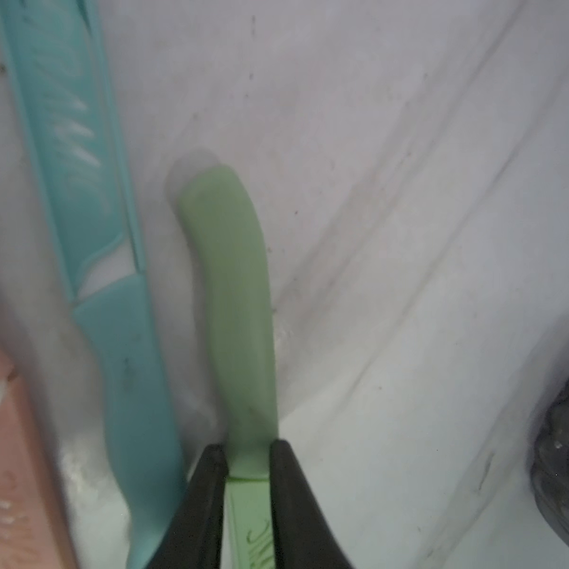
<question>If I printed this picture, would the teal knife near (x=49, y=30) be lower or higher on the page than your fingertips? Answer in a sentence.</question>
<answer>The teal knife near (x=49, y=30) is higher in the picture.</answer>
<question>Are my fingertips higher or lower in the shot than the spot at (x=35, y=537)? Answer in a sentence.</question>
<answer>The fingertips are higher in the shot.</answer>
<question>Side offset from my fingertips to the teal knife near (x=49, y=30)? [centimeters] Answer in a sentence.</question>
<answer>Lining my fingers up with the teal knife near (x=49, y=30) takes a sideways move of 4 cm left.</answer>
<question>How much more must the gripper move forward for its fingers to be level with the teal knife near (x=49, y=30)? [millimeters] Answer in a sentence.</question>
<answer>Depth-wise, along the approach, the teal knife near (x=49, y=30) lies in front of the fingers by 16 mm.</answer>
